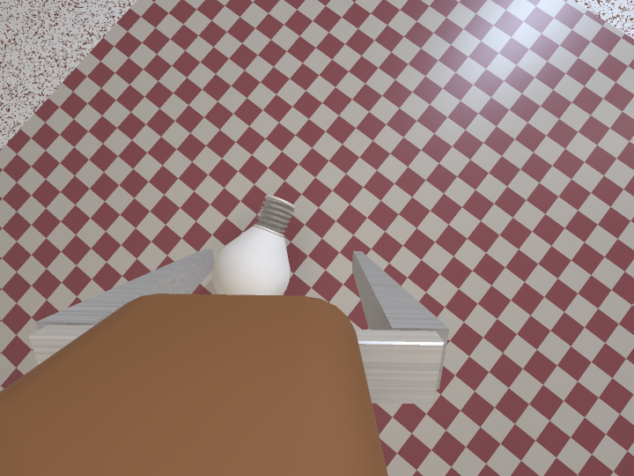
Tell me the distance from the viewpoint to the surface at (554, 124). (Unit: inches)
Roughly 8.9 inches
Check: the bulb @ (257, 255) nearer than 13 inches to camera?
Yes
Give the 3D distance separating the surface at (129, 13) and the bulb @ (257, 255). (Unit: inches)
Roughly 11.2 inches
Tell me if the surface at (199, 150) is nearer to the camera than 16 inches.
Yes
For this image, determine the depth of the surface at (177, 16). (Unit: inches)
Roughly 9.7 inches
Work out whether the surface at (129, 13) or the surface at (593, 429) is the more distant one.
The surface at (129, 13)
